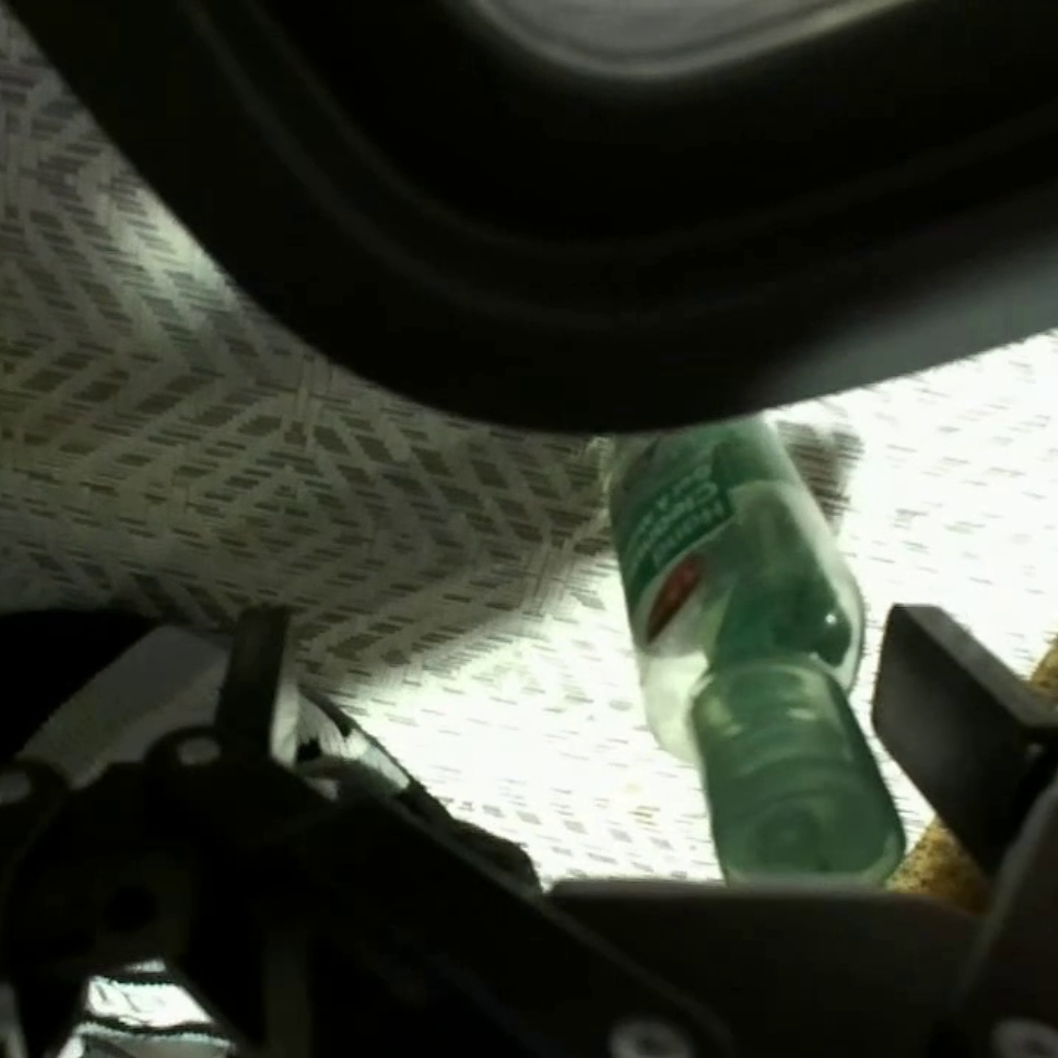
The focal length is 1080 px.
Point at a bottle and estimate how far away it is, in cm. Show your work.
Location: (747, 614)
Opposite edges: (641, 681), (860, 640)
Size in pixels = √((860 − 641)² + (681 − 640)²) = 223 px
Physical size ≈ 3.2 cm
Distance = focal length × physical size ÷ size in pixels = 1080 × 3.2 ÷ 223 = 15.5 cm
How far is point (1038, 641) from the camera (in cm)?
24.8
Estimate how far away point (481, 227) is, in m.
0.118
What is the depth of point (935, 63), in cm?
11.1
